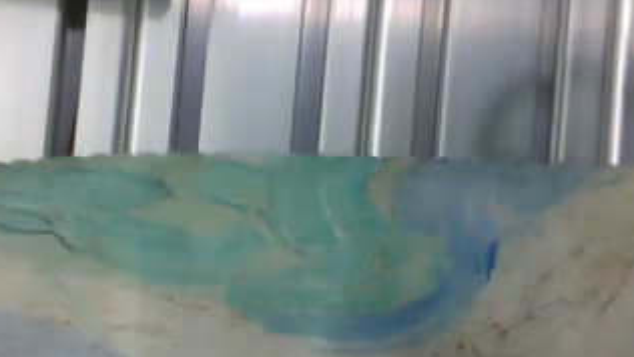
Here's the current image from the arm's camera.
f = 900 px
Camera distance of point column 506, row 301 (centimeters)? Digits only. 29.4
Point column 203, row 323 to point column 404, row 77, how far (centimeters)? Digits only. 10.3
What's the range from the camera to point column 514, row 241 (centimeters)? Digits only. 29.6
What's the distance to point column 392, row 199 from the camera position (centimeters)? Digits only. 29.3
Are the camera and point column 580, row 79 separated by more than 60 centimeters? no
